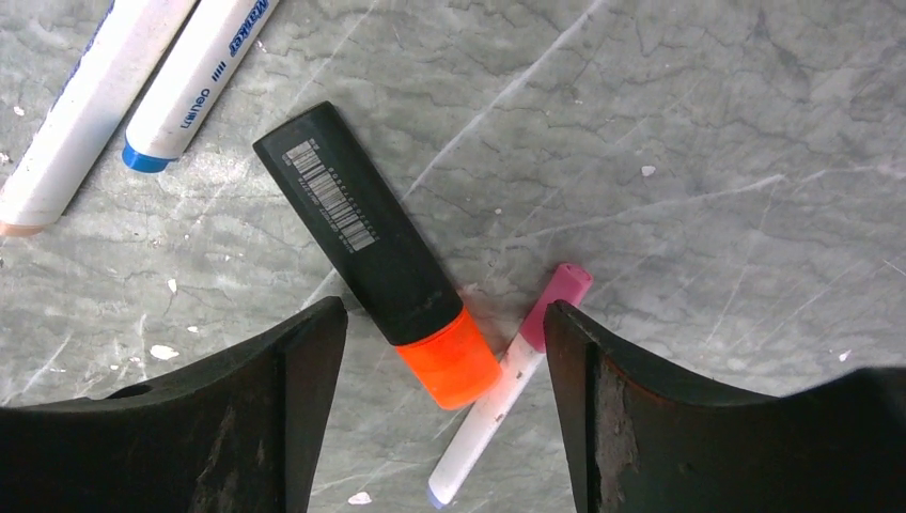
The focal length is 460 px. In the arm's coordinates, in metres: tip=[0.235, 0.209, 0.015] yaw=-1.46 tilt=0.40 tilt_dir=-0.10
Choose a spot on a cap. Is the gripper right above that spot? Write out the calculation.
Cap: pixel (451, 360)
Going straight down, the gripper lands at: (443, 312)
Error right in the picture: about 0.001 m
Error up in the picture: about -0.015 m
Picture right, in the arm's axes = (cos(yaw), sin(yaw)) = (cos(-1.46), sin(-1.46)) = (0.111, -0.994)
Picture up, in the arm's axes = (-sin(yaw), cos(yaw)) = (0.994, 0.111)
Move = error right * picture right + error up * picture up = 0.001 * (0.111, -0.994) + (-0.015) * (0.994, 0.111) = (-0.015, -0.003) m
Target = tip + move = (0.235, 0.209) + (-0.015, -0.003) = (0.220, 0.206) m
Length of the move = sqrt((-0.015)^2 + (-0.003)^2) = 0.015 m
Lined up (within 0.02 m)? 0.015 < 0.02, so yes
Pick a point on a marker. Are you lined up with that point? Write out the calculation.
Marker: pixel (215, 42)
Going straight down, the gripper lands at: (443, 312)
Error right in the picture: about -0.051 m
Error up in the picture: about 0.080 m
Picture right, in the arm's axes = (cos(yaw), sin(yaw)) = (cos(-1.46), sin(-1.46)) = (0.111, -0.994)
Picture up, in the arm's axes = (-sin(yaw), cos(yaw)) = (0.994, 0.111)
Move = error right * picture right + error up * picture up = -0.051 * (0.111, -0.994) + 0.080 * (0.994, 0.111) = (0.074, 0.060) m
Target = tip + move = (0.235, 0.209) + (0.074, 0.060) = (0.309, 0.269) m
Length of the move = sqrt(0.074^2 + 0.060^2) = 0.095 m
Lined up (within 0.02 m)? 0.095 >= 0.02, so no
